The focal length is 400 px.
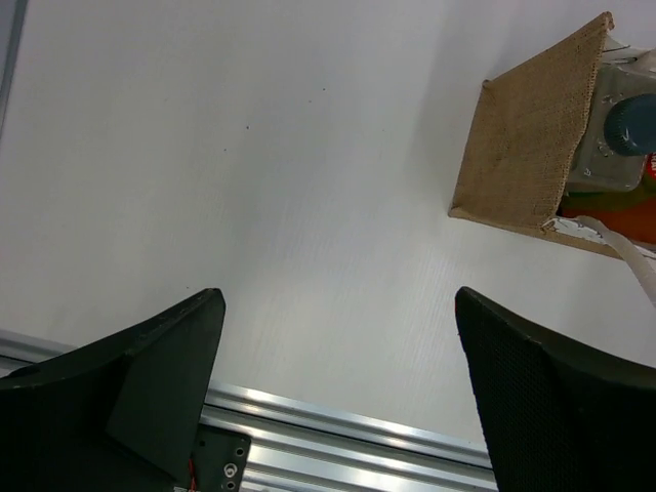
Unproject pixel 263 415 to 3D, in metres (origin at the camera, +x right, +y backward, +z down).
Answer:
(-0.076, -0.435, 0.184)

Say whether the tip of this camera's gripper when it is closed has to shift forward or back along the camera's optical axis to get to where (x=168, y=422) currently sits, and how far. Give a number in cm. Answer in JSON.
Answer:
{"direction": "back", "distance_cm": 4.5}

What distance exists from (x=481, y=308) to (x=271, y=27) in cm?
36.2

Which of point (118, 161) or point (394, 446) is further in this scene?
point (394, 446)

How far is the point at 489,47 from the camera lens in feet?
1.30

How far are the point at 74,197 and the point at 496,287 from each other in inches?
17.44

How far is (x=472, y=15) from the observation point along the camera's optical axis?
1.287 ft

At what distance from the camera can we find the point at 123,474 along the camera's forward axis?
0.08 m

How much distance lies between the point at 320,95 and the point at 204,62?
0.12 m

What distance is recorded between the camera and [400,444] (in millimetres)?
448

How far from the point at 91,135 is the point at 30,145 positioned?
59 mm

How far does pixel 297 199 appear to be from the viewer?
1.327 ft

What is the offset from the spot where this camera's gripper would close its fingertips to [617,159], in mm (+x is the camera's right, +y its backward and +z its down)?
(179, -101, -74)

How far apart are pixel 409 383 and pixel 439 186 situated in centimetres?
21.6

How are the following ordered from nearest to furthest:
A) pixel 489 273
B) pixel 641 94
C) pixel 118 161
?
pixel 641 94
pixel 118 161
pixel 489 273

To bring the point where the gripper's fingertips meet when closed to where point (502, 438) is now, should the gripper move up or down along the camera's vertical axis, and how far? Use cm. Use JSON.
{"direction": "down", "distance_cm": 3.2}

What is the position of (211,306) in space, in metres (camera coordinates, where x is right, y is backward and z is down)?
(-0.042, -0.137, 0.021)

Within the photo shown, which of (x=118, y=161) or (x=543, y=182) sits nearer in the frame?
(x=543, y=182)

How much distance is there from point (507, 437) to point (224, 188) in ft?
1.15

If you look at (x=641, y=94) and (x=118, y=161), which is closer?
(x=641, y=94)

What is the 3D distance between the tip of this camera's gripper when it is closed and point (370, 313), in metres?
0.28

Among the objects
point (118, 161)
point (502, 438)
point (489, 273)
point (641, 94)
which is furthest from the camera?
point (489, 273)

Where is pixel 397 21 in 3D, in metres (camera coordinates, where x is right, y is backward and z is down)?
(0.063, -0.388, -0.221)

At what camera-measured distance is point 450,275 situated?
42.5 centimetres

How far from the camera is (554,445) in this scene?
3.14 inches

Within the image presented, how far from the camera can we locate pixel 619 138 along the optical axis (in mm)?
237

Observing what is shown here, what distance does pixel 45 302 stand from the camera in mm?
402
